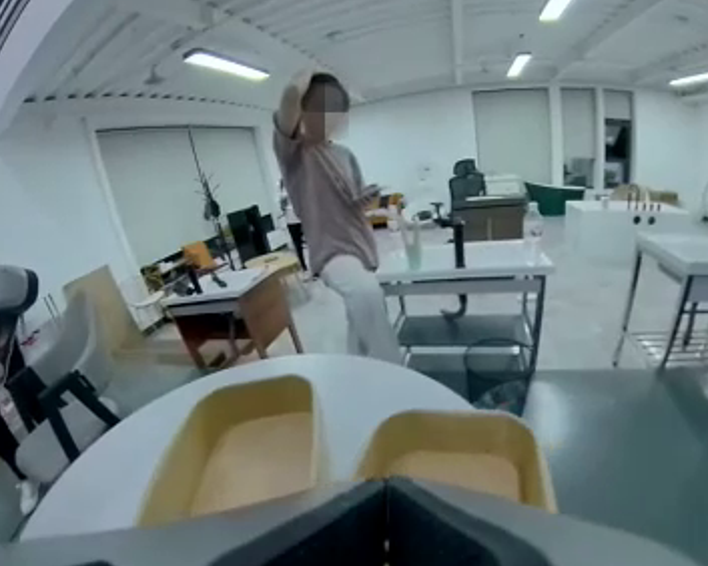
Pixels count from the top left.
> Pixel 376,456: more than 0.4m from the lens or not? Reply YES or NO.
NO
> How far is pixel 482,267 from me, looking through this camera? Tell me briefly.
The depth is 1.06m.
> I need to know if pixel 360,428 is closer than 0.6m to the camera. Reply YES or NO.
YES
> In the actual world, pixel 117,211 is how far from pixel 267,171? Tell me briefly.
It comes to 2.96m.
